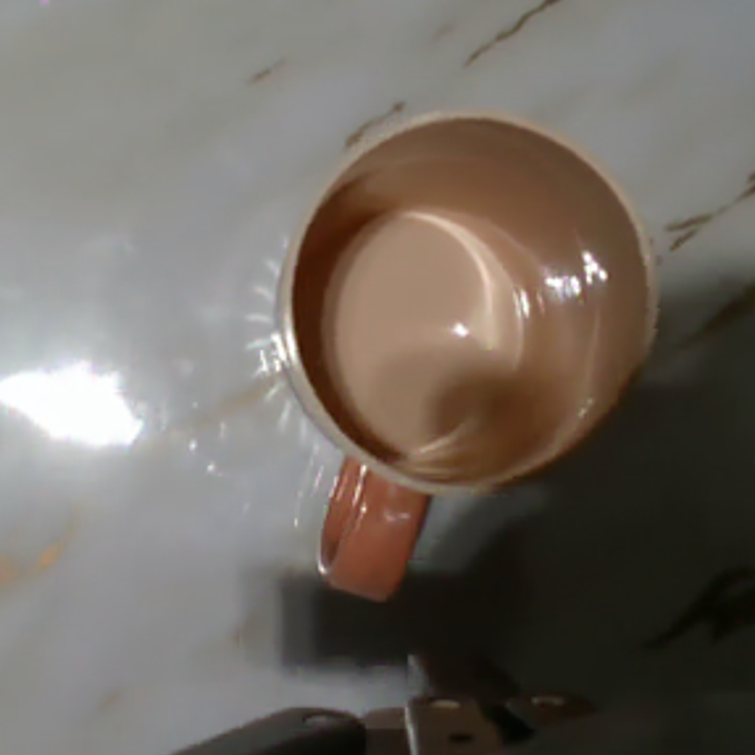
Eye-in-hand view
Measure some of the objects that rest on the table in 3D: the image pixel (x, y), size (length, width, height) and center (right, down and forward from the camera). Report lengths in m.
1. brown ceramic mug: [466, 298], [0.106, 0.079, 0.095], [0.018, -0.004, 0.316] m

